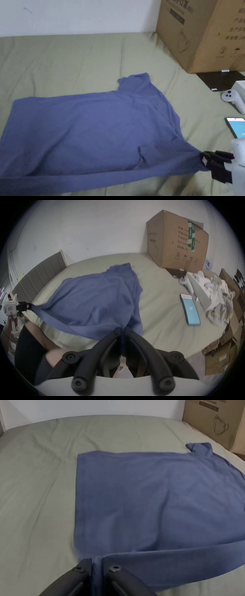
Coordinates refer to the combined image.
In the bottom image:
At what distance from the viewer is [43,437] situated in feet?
1.950

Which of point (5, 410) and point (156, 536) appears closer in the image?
point (156, 536)

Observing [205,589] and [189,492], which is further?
[189,492]

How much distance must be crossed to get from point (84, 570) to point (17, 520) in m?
0.259

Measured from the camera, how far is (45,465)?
1.345 feet

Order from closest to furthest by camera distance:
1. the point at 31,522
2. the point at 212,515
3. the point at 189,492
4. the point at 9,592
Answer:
the point at 9,592
the point at 31,522
the point at 212,515
the point at 189,492

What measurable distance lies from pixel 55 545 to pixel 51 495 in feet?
0.449

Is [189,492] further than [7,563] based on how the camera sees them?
Yes

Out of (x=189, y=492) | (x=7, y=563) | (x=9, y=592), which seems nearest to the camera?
(x=9, y=592)

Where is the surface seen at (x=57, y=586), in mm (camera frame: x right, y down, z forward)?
(-33, 49, 64)

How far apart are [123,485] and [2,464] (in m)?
0.468

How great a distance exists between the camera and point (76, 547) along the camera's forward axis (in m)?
0.231

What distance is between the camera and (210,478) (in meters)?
0.438

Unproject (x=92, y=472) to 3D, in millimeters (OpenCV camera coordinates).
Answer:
(-81, -72, 391)

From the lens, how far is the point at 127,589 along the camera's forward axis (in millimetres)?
67

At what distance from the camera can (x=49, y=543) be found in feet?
0.751

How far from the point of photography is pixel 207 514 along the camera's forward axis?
317 mm

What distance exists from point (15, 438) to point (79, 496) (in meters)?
0.682

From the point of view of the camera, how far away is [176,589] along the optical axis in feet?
0.647

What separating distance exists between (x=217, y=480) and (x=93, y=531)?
0.437 metres

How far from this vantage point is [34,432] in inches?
26.34

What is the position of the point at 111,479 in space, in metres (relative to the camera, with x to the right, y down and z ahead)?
(-0.028, -0.048, 0.374)

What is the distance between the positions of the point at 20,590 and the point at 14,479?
0.326 meters
